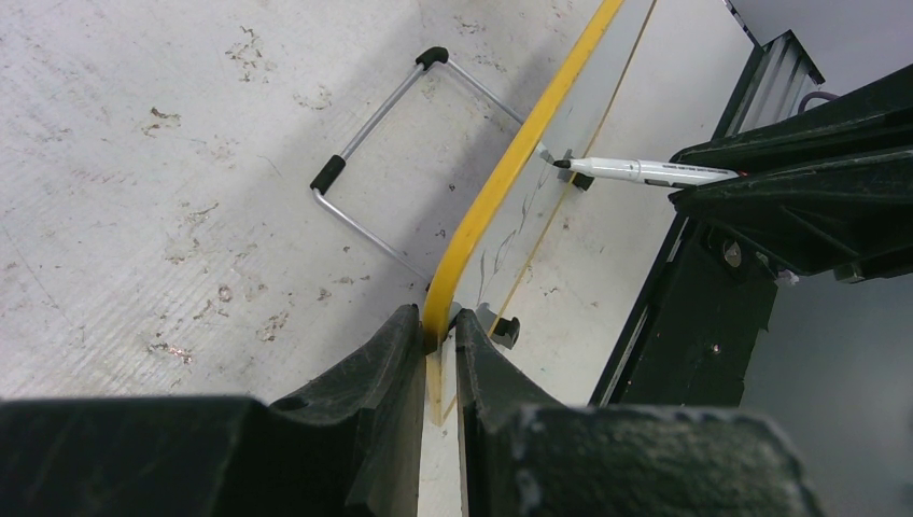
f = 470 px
Locate the marker and estimate the distance from the camera (mm).
x=636, y=168, 194mm
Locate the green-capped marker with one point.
I don't see any green-capped marker in this image.
